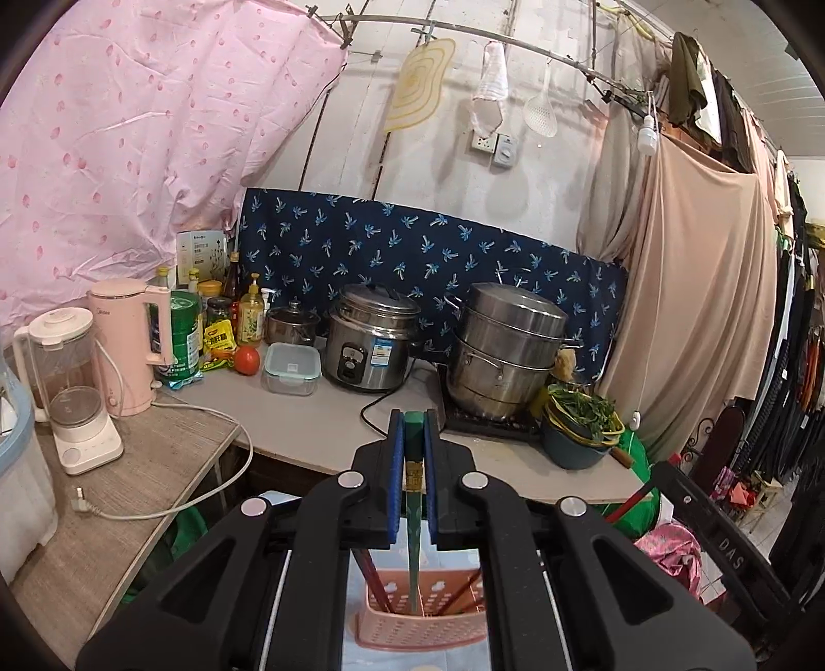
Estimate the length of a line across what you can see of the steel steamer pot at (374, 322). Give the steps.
Actual size: about 23.0 cm
Edges: (329, 331), (413, 343)
Size in the image = sqrt((413 - 329)^2 + (343 - 331)^2) = 85 px
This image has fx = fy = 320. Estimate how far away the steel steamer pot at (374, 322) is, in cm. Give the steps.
Distance = focal length * actual size / size in the image = 320 * 23.0 / 85 = 86.6 cm
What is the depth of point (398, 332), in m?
0.833
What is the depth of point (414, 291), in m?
1.063
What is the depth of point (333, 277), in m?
1.070
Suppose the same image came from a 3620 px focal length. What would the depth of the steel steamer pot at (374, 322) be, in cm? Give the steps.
Distance = focal length * actual size / size in the image = 3620 * 23.0 / 85 = 979.5 cm
